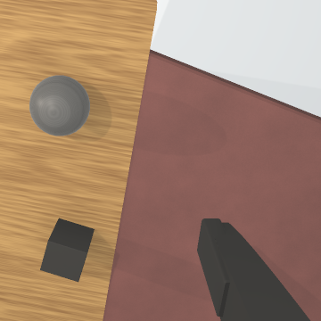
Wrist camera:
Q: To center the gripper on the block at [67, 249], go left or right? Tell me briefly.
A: Left, as far as I can tell.
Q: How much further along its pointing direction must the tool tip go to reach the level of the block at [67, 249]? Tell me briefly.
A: Close to 14.3 cm.
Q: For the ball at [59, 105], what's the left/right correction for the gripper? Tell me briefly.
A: 2.0 cm to the left.
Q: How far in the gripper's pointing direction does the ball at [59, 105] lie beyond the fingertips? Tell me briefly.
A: Close to 16.2 cm.
